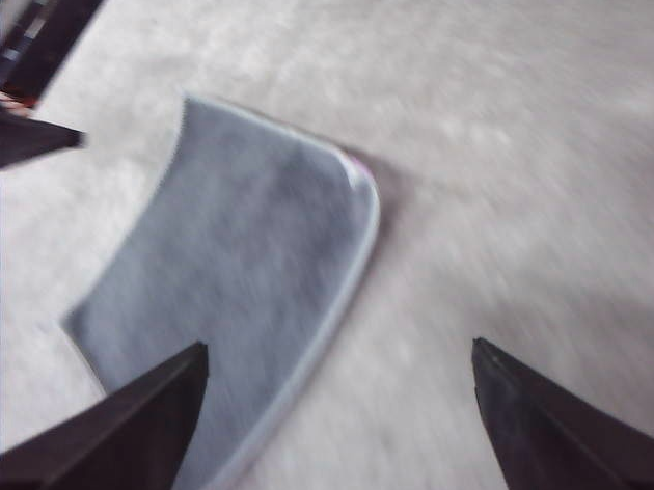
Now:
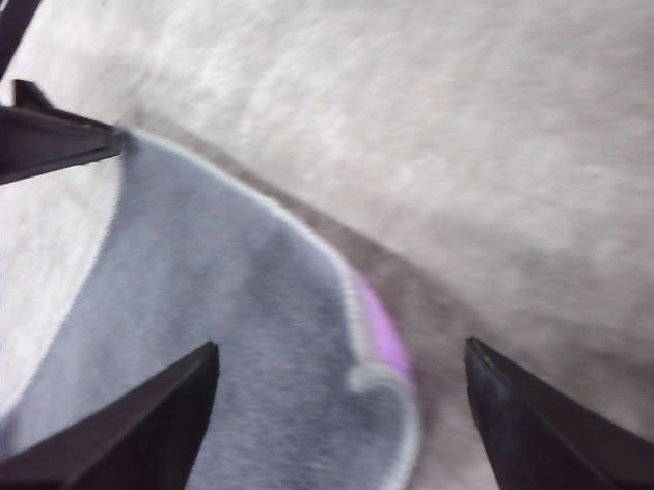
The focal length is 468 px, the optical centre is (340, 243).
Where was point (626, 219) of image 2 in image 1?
[487, 114]
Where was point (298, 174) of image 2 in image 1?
[311, 118]
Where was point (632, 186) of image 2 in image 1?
[491, 99]
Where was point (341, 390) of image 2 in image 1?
[335, 227]
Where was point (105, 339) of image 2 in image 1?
[165, 240]
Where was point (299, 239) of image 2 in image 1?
[311, 153]
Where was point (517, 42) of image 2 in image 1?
[442, 34]
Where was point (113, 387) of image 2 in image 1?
[173, 266]
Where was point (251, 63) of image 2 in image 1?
[278, 56]
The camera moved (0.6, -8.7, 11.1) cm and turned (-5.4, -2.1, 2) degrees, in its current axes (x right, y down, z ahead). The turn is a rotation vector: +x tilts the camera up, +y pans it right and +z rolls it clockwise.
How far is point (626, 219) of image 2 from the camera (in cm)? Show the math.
Same point in image 1: (487, 114)
Lens distortion: small
With the camera's turn undone = (487, 114) rotated by (5.4, 2.1, -2) degrees = (506, 58)
Parallax in y = 58 − 219 = -161 px
Pixels from centre = 58 − 243 = -185 px
Depth = (focal length × move down − pixels from centre × move ahead) ÷ parallax = (468 × (-8.7) − (-185) × 11.1) ÷ (-161) = (-4071.6 − (-2053.5)) ÷ (-161) = -2018.1 ÷ (-161) = 12.5 cm
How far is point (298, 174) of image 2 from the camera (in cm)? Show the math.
Same point in image 1: (311, 118)
Lens distortion: small
With the camera's turn undone = (311, 118) rotated by (5.4, 2.1, -2) degrees = (322, 70)
Parallax in y = 70 − 174 = -104 px
Pixels from centre = 70 − 243 = -173 px
Depth = (focal length × move down − pixels from centre × move ahead) ÷ parallax = (468 × (-8.7) − (-173) × 11.1) ÷ (-104) = (-4071.6 − (-1920.3)) ÷ (-104) = -2151.3 ÷ (-104) = 20.7 cm
